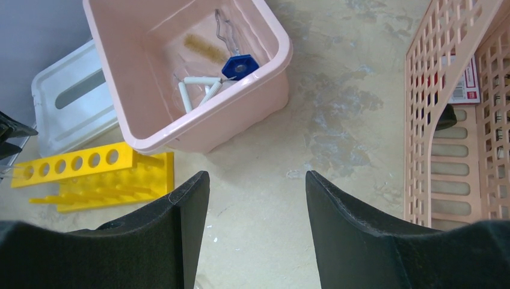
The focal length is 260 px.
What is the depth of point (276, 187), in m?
0.38
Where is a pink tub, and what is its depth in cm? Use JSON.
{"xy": [141, 29], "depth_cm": 45.3}
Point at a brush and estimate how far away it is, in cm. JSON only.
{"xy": [197, 43], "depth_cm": 48.1}
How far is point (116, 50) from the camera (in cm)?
36.6
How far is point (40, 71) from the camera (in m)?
0.57
